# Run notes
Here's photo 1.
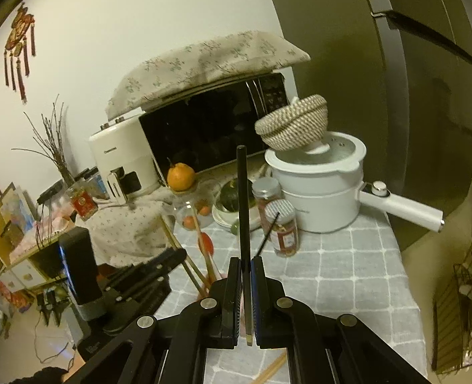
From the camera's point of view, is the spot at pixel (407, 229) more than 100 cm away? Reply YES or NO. NO
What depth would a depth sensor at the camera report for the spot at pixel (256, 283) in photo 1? 8.7 cm
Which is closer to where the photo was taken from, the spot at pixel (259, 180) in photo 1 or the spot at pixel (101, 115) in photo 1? the spot at pixel (259, 180) in photo 1
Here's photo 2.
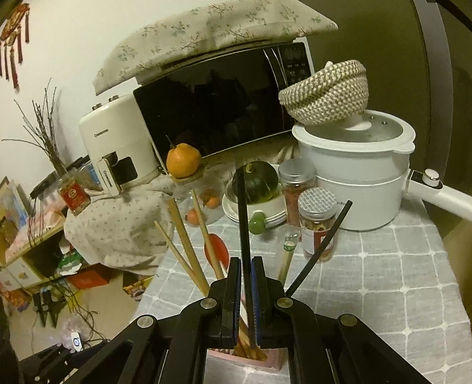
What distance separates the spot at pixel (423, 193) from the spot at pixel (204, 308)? 36.5 cm
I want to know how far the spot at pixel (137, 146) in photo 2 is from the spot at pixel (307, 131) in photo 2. 47.3 cm
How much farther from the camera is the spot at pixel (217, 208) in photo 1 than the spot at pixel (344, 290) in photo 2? 27.1 cm
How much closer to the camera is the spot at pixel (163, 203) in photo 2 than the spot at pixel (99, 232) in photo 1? 9.5 cm
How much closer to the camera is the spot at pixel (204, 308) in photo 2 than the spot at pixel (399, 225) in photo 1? 45.2 cm
